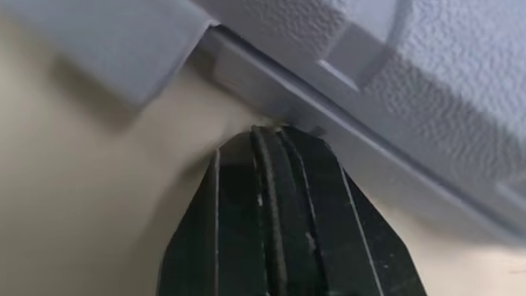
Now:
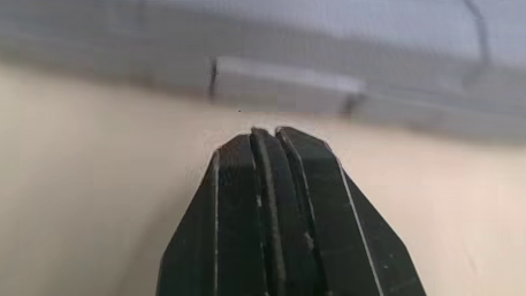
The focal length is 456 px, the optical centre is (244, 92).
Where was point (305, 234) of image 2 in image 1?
on the gripper
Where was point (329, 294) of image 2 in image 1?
on the gripper
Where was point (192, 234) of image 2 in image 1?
on the gripper
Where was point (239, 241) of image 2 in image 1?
on the gripper
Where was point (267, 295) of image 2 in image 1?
on the gripper
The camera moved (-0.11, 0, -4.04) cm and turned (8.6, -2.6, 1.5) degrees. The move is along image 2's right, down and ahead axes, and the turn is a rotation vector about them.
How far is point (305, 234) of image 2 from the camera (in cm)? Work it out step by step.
Same point in image 1: it moves with the camera, so can't triangulate
Depth by eye ≈ 6.2 cm
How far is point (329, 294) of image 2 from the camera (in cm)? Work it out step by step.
Same point in image 1: it moves with the camera, so can't triangulate
Depth by eye ≈ 5.5 cm
